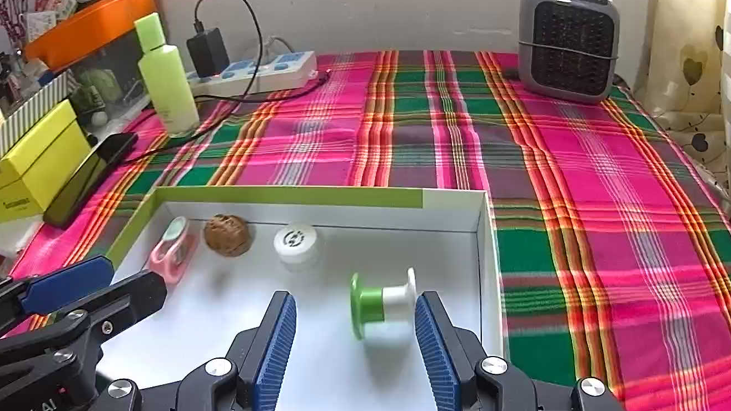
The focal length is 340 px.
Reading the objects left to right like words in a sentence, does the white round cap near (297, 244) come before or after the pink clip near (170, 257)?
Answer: After
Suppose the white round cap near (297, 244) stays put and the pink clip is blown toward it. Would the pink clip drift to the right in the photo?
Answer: Yes
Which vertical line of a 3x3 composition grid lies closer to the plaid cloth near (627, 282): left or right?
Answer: Right
